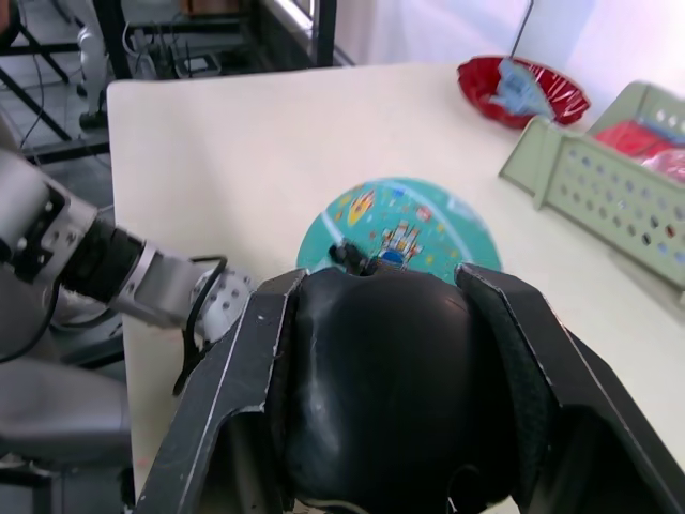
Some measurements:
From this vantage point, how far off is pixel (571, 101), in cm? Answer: 73.0 cm.
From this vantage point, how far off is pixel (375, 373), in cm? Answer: 6.6 cm.
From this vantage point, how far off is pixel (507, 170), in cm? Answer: 59.6 cm.
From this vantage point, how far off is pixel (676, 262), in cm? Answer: 46.4 cm.
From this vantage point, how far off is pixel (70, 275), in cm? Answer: 30.3 cm.
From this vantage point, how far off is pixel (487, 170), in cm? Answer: 62.0 cm.
